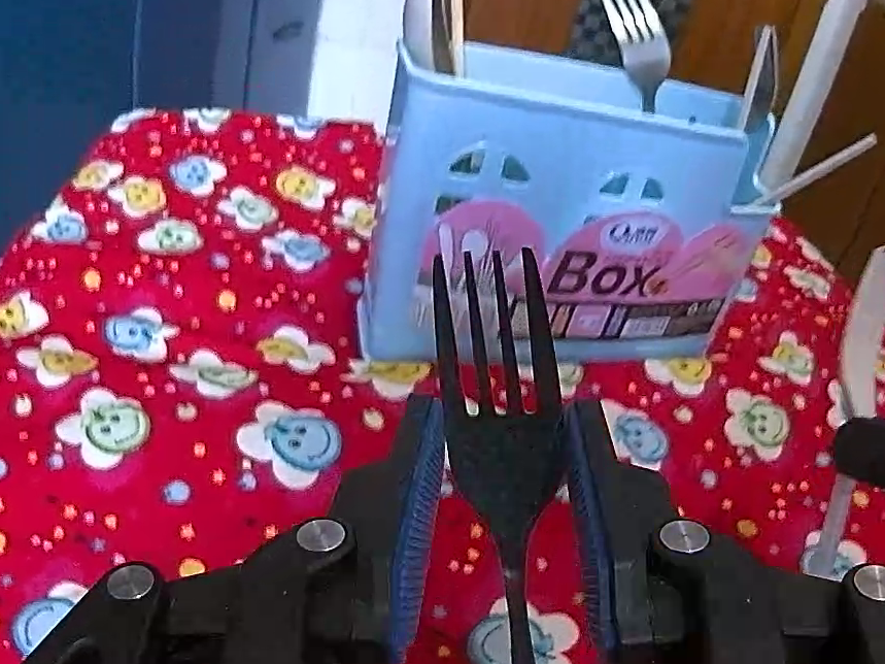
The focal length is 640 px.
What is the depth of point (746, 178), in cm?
31.9
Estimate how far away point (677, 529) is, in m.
0.079
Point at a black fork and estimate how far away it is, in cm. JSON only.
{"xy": [506, 470], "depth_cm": 11.5}
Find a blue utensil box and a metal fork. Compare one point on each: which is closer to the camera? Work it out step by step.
Blue utensil box: at (565, 204), depth ≈ 25.4 cm
Metal fork: at (634, 29), depth ≈ 29.8 cm
Compare the depths: 25.4 < 29.8
Closer to the camera: blue utensil box
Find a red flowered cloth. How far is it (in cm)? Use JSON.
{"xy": [132, 369], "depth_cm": 23.3}
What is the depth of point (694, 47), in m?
1.403
